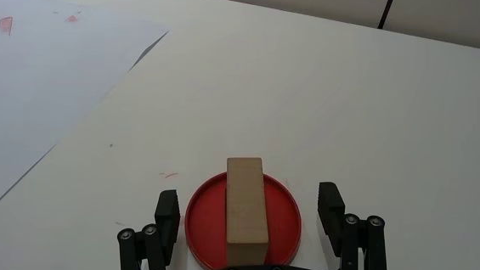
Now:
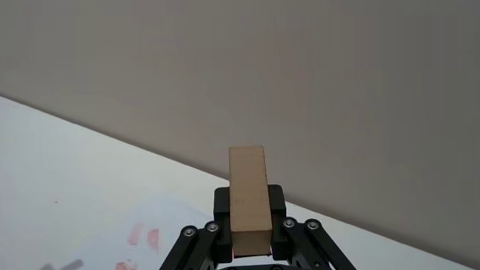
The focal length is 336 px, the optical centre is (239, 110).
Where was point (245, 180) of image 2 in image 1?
moved
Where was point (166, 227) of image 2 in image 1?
[21, 15]
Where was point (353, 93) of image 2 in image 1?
out of view
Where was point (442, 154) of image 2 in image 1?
out of view
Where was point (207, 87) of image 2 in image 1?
out of view
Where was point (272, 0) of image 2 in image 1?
out of view
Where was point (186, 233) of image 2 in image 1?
on the gripper
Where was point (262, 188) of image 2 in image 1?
moved
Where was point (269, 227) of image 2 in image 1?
moved
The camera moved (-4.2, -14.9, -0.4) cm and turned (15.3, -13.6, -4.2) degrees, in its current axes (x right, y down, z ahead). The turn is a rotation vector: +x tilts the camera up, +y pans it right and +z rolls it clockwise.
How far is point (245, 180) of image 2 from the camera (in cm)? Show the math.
Match in image 1: it moved, so can't triangulate
Depth ≈ 16.5 cm
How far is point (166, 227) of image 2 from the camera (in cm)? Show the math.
Match in image 1: (21, 15)
Lens distortion: small
With the camera's turn undone = (21, 15) rotated by (-15.3, 13.6, 4.2) degrees = (130, 102)
Disparity in y = 102 - 227 = -125 px
Pixels from centre = 102 - 110 = -8 px
Depth = (focal length · move down - pixels from centre · move ahead) / disparity = (336 · (-14.9) - (-8) · (-0.4)) / (-125) = (-5006.4 - 3.2) / (-125) = -5009.6 / (-125) = 40.1 cm
